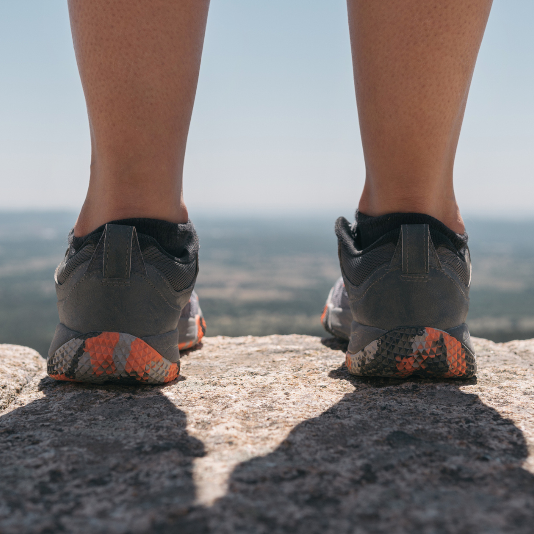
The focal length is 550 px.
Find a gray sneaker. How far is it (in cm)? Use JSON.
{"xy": [403, 302], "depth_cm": 31.5}
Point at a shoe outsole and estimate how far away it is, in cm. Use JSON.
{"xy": [110, 360], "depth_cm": 30.0}
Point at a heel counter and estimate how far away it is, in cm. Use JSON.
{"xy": [410, 288], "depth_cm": 31.6}
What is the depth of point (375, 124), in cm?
33.2
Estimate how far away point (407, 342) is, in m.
0.309
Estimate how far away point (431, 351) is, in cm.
30.7
